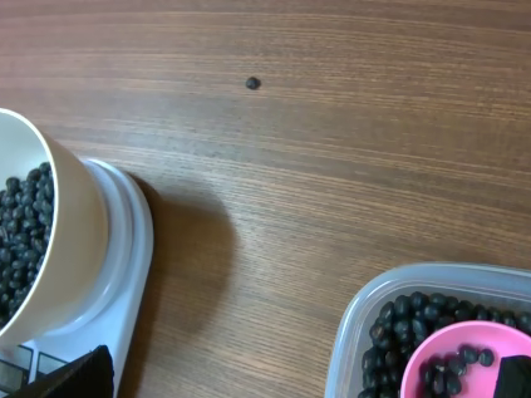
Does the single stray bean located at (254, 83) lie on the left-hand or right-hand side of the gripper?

left

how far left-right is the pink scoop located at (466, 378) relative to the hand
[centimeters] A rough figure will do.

Approximately 8 cm right.

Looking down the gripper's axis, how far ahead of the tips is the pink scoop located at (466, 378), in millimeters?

Approx. 87 mm.

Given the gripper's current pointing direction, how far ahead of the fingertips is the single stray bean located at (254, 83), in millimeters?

Roughly 276 mm.

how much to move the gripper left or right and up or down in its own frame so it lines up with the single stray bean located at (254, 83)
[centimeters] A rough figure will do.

It's 5 cm left and 4 cm up.

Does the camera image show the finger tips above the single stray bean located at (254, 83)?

No.

